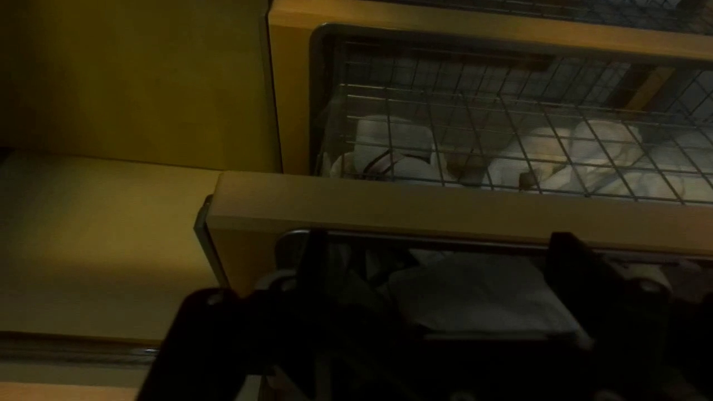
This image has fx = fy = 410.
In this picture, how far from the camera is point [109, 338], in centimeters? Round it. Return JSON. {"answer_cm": 34}
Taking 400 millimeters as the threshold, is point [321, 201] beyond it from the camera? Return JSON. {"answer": false}
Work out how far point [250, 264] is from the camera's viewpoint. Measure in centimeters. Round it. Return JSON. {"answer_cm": 27}
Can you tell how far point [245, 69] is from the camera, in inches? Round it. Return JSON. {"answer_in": 25}
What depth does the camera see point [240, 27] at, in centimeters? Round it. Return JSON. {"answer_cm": 58}
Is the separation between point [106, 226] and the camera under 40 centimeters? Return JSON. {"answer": false}
